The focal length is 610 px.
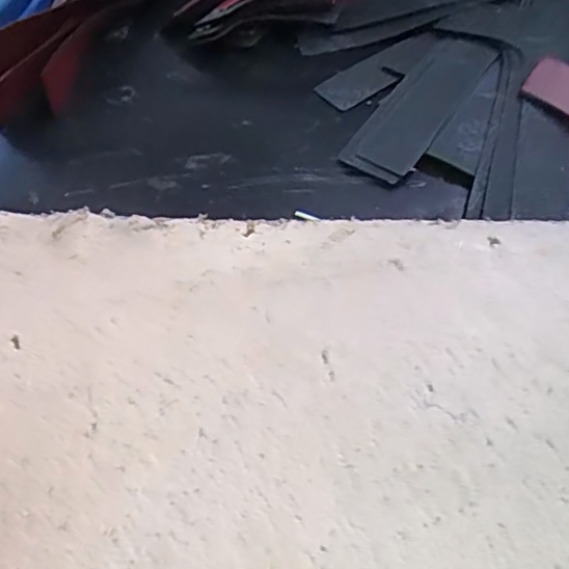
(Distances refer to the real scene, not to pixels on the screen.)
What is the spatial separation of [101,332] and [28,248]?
0.048 meters

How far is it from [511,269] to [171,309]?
0.362 ft

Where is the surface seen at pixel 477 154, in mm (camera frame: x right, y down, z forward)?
(82, -56, 259)

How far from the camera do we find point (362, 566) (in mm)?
141

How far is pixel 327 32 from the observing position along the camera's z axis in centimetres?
32.9

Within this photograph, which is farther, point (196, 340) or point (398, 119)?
point (398, 119)

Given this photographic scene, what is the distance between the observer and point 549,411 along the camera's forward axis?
6.50 inches

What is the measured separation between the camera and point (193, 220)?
8.47 inches

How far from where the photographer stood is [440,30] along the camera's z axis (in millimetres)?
329

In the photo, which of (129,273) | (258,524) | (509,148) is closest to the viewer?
(258,524)

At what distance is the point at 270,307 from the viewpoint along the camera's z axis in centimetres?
18.9

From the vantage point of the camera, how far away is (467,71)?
11.60 inches

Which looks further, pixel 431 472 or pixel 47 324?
pixel 47 324

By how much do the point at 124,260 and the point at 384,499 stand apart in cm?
11.4

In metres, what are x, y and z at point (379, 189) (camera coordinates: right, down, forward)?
(0.041, -0.041, 0.259)

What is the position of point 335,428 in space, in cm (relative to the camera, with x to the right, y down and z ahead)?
(1.4, 3.9, 16.4)

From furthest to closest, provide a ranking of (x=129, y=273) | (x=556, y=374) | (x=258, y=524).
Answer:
(x=129, y=273), (x=556, y=374), (x=258, y=524)

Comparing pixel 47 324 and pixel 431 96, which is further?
pixel 431 96

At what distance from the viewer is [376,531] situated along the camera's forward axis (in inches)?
5.76

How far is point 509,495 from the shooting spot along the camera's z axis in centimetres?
15.1

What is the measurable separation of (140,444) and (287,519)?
44 mm

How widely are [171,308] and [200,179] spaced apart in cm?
9.2
